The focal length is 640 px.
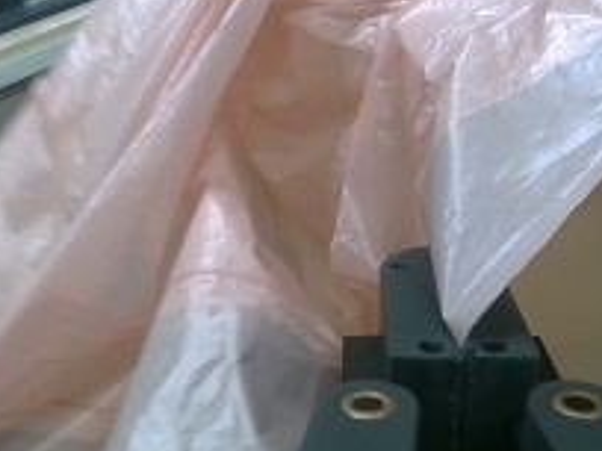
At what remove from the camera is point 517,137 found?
8.7 centimetres

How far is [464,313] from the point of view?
0.081m

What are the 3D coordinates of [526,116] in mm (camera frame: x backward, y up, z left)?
(-88, 15, -32)

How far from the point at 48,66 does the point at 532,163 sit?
4.669 ft

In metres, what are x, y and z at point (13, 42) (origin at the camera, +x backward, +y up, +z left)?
(-1.350, 0.360, 0.563)

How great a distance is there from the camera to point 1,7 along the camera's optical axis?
167.4 centimetres

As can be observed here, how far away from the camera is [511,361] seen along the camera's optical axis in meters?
0.073

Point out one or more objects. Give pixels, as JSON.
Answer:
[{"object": "thin pink plastic bag", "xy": [228, 207]}]

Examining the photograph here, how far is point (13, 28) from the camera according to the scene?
1488 mm

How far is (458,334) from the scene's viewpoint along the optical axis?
0.081 meters

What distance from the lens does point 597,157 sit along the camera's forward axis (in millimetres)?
80

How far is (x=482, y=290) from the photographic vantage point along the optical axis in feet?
0.267
